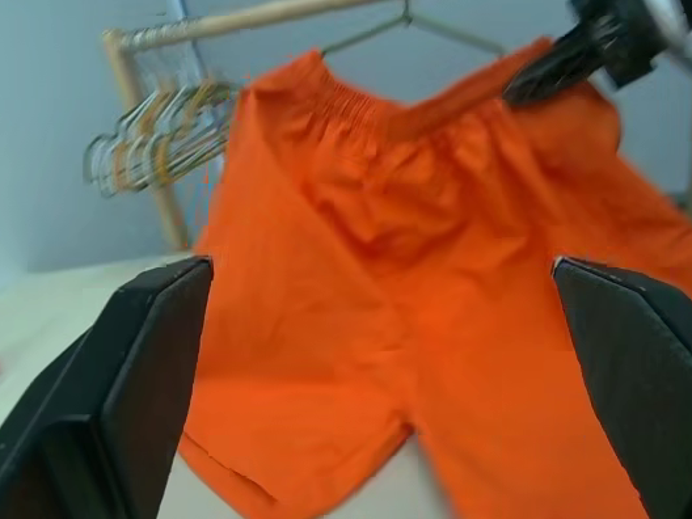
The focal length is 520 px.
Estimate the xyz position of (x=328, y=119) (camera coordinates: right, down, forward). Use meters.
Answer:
(-0.014, -0.109, 0.401)

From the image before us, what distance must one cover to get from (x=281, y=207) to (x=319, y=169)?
0.167ft

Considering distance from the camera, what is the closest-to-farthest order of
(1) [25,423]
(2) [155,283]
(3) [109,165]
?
(1) [25,423] → (2) [155,283] → (3) [109,165]

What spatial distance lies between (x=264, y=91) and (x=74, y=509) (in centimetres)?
36.0

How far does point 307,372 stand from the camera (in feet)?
1.30

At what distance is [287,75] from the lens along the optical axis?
0.39 m

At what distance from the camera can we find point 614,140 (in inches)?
14.60

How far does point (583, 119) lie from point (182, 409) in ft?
1.22

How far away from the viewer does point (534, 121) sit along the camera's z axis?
37.9 centimetres

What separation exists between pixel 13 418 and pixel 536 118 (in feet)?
1.26

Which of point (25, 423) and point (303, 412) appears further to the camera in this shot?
point (303, 412)

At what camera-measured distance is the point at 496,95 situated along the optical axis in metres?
0.38

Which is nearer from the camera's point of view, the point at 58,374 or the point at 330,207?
the point at 58,374

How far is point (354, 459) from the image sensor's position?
337mm

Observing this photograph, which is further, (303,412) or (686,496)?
(303,412)

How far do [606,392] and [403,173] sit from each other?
325mm

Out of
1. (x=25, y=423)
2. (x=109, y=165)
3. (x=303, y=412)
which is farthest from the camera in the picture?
(x=109, y=165)

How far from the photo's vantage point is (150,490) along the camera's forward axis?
0.07 metres

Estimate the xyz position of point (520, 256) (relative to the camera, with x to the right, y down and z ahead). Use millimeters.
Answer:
(138, -3, 412)

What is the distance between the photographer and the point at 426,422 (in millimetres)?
347

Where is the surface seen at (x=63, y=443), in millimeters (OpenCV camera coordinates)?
(-33, 22, 60)

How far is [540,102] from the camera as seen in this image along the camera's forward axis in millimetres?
376

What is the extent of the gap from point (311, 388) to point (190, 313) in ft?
1.04
